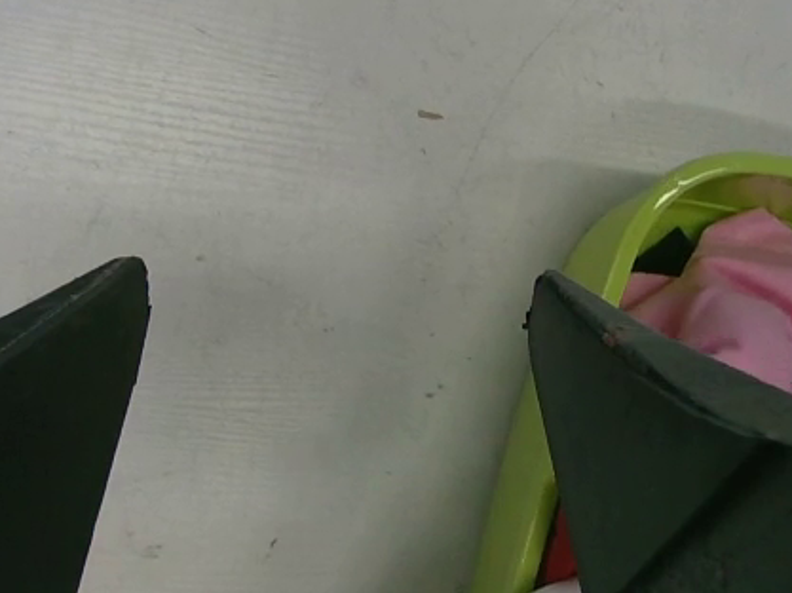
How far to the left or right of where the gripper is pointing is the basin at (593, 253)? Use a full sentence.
Laterally, the basin at (593, 253) lies away from the gripper tips by 102 mm right.
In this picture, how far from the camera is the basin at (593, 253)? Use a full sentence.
Seen from the camera, the basin at (593, 253) lies at a depth of 316 mm.
